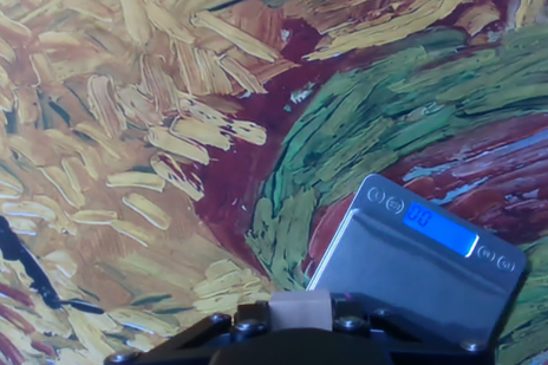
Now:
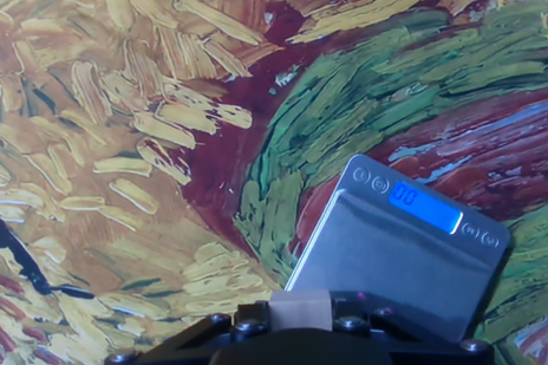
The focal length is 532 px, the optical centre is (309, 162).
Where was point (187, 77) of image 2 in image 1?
[202, 92]
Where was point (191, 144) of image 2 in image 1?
[205, 160]
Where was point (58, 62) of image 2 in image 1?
[74, 75]
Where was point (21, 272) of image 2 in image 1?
[32, 285]
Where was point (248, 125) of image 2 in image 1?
[262, 142]
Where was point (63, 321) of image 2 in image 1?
[72, 336]
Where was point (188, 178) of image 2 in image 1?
[201, 194]
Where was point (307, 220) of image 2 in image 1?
[320, 239]
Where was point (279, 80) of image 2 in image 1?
[294, 97]
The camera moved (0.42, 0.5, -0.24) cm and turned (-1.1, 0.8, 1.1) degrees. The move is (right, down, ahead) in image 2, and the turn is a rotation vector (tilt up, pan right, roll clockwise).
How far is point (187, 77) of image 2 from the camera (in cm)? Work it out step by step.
In image 1: (202, 92)
Lens distortion: small
Without the rotation = (202, 92) rotated by (1.1, -0.8, -1.1) degrees = (193, 84)
Disparity in y = 84 - 77 = 7 px, too small to triangulate
Depth ≈ 33.3 cm
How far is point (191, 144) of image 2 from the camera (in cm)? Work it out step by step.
In image 1: (205, 160)
Lens distortion: small
Without the rotation = (205, 160) rotated by (1.1, -0.8, -1.1) degrees = (197, 152)
Disparity in y = 152 - 144 = 8 px, too small to triangulate
Depth ≈ 33.1 cm
